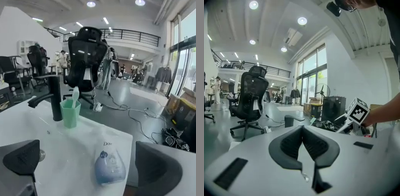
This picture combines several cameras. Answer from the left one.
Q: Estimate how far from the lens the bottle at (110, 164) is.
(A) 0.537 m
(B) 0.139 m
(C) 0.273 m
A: (B) 0.139 m
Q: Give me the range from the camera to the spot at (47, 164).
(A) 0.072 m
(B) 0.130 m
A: (B) 0.130 m
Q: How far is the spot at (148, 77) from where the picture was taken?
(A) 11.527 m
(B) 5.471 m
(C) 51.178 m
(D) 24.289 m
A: (B) 5.471 m
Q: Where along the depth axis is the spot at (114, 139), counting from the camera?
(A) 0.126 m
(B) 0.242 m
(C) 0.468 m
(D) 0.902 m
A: (B) 0.242 m
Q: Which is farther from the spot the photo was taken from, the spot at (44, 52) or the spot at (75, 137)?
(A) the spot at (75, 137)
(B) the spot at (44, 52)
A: (B) the spot at (44, 52)
